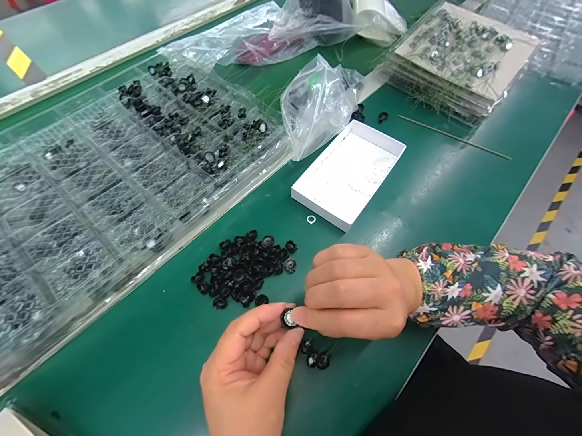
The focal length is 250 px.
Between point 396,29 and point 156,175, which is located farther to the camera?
point 396,29

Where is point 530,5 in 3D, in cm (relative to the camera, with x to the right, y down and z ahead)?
(63.0, -56.1, 65.0)

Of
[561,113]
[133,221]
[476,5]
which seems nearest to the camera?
[133,221]

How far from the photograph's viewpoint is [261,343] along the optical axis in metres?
0.22

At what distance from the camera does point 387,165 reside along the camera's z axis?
1.313 ft

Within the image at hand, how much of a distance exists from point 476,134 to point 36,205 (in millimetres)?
692

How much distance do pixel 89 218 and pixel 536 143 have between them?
0.74m

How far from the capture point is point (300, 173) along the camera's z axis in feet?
1.28

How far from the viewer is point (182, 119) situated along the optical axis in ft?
1.30

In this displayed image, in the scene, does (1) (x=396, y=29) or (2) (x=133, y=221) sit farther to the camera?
(1) (x=396, y=29)

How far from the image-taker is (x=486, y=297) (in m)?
0.24

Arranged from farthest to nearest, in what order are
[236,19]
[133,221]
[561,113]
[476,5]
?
[476,5] > [236,19] > [561,113] > [133,221]

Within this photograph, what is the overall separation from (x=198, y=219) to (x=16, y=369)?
0.24 metres

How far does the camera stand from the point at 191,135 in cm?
37.4

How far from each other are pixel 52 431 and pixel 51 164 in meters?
0.33

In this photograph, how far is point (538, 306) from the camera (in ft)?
0.79

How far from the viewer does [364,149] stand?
41.9cm

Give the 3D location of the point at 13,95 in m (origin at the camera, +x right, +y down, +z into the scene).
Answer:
(-0.532, -0.235, 0.474)

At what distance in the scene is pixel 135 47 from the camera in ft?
1.81

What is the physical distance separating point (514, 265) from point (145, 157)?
19.06 inches

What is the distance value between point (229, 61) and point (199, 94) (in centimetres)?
18.0

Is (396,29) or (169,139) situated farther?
(396,29)

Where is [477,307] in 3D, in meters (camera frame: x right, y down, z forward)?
(0.183, 0.088, 0.241)
